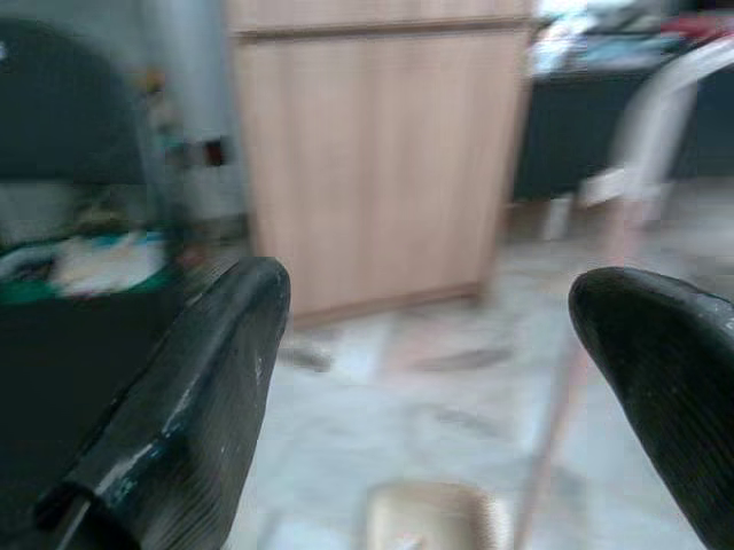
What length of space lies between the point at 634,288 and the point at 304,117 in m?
0.889

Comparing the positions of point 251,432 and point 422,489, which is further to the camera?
point 422,489

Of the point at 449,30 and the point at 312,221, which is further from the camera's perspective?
the point at 312,221

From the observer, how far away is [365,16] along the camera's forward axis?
824 mm

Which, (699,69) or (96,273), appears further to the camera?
(96,273)

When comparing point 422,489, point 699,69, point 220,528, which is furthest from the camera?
point 422,489

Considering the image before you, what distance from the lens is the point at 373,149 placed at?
95.1cm

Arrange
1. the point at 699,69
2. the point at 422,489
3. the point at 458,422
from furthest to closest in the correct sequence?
the point at 458,422 > the point at 422,489 > the point at 699,69

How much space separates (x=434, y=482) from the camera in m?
0.821

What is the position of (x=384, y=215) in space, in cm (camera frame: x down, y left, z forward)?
(-13.0, -3.6, 104.8)

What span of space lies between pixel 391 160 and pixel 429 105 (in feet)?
0.437

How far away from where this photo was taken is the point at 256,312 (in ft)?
0.258

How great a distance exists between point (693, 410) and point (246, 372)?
68mm

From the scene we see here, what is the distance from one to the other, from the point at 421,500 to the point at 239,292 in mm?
843

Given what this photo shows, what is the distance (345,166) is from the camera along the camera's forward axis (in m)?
0.968

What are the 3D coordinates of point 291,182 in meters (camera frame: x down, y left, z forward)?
(-0.187, 0.159, 0.951)

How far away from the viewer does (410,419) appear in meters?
0.964

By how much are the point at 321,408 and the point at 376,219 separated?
43.2 centimetres

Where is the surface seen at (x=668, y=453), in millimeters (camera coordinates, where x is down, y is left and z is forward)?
(29, -48, 74)

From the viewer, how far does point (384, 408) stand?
987 mm

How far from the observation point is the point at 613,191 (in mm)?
352

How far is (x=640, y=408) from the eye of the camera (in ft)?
0.264

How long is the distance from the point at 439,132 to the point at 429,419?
60.4cm
